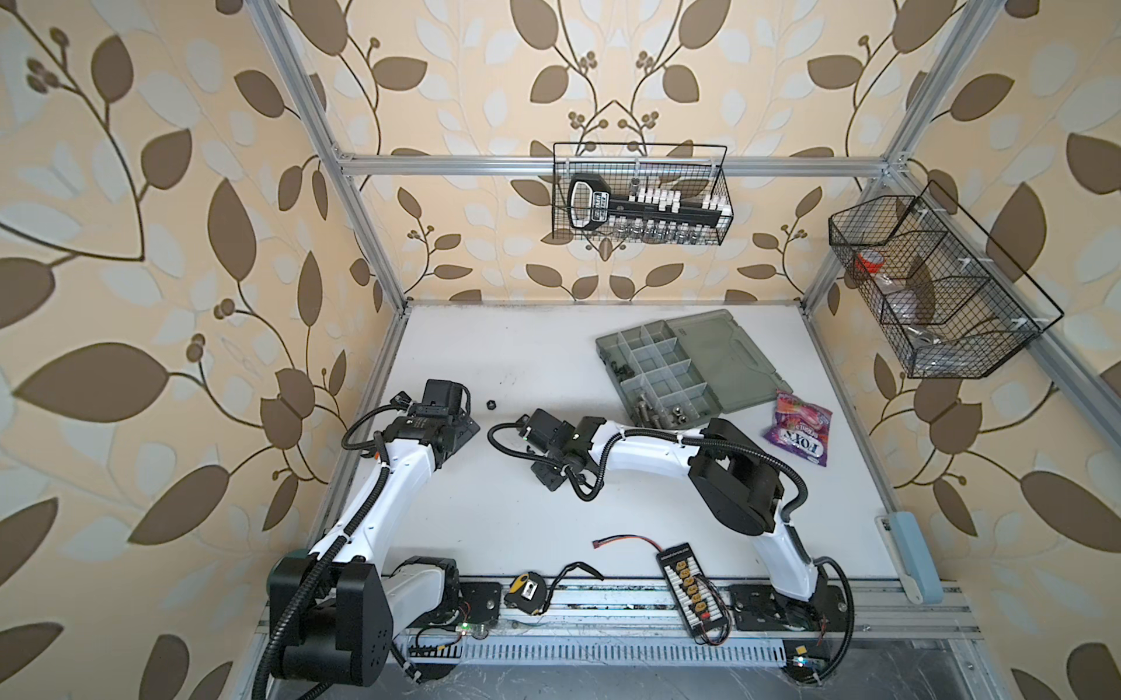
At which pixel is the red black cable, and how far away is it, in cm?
(601, 541), 82.6 cm
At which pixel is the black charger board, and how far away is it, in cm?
(683, 573), 77.1 cm
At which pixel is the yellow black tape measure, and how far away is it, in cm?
(528, 585), 74.9 cm
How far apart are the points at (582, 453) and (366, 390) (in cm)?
72.2
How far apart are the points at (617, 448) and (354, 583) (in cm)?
35.5
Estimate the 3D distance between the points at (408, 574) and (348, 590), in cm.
18.0
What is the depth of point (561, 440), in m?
0.727
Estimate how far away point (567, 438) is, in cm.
69.9
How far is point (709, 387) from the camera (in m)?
1.002
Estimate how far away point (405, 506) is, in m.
0.516
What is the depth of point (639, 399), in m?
1.014
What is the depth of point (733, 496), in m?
0.511
